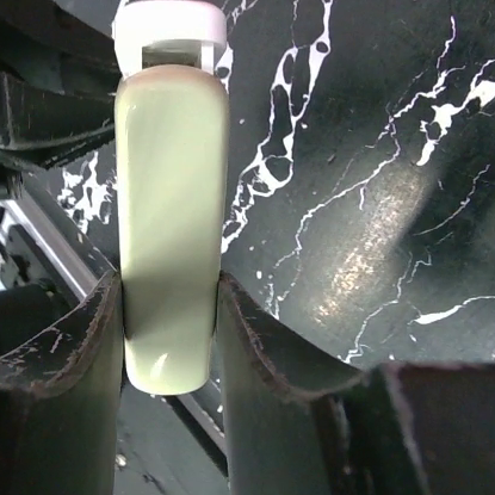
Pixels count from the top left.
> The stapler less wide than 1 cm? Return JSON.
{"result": false}
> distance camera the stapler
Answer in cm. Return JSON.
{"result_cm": 12.3}
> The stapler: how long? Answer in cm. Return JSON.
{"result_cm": 11.3}
